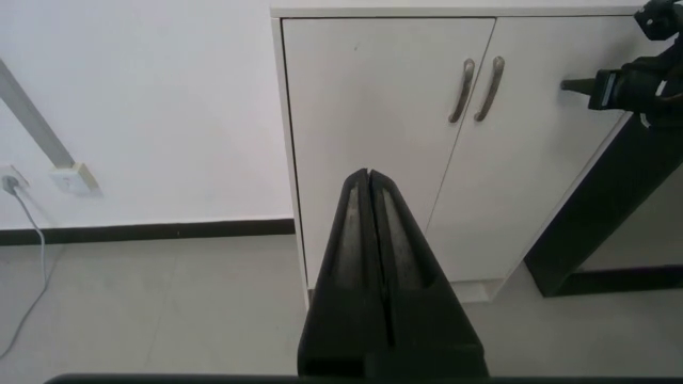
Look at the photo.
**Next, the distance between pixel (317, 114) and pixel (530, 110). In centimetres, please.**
29.2cm

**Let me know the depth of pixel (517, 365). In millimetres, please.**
848mm

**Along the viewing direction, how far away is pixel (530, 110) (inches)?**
18.9in

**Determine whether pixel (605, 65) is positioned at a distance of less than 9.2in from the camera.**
Nope

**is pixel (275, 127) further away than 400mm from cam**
Yep

